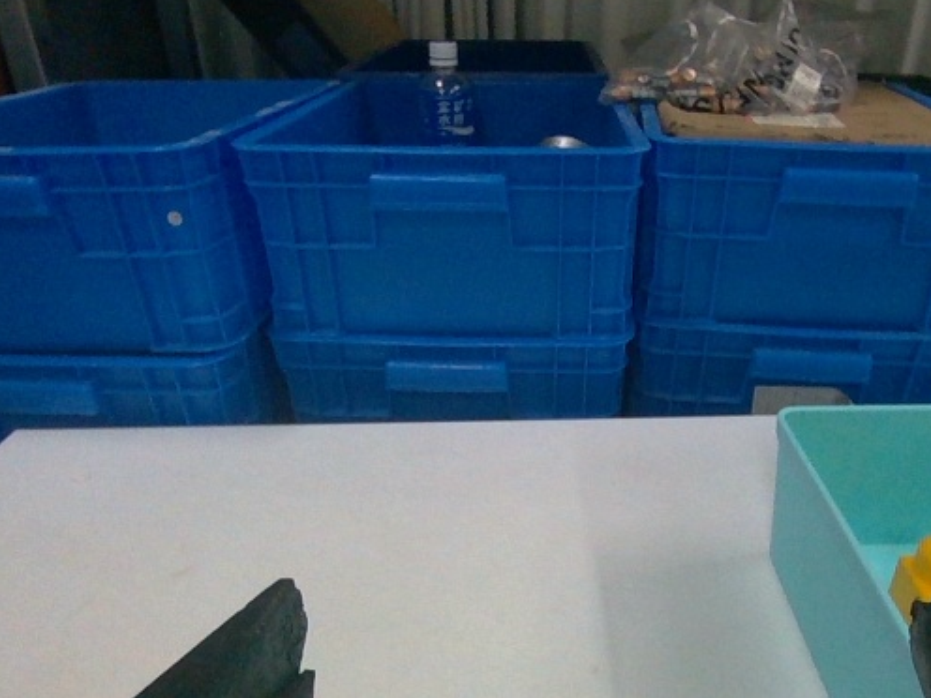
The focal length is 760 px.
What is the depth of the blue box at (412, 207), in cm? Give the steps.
Real size ≈ 29.1 cm
Edge pixels: (259, 206), (634, 209)
Size in the image = √((634 - 259)² + (209 - 206)²) = 375 px
Depth = focal length · real size / size in the image = 760 · 29.1 / 375 = 59.0 cm
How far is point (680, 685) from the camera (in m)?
0.39
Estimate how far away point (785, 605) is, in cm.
44.3
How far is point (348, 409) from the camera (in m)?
0.69
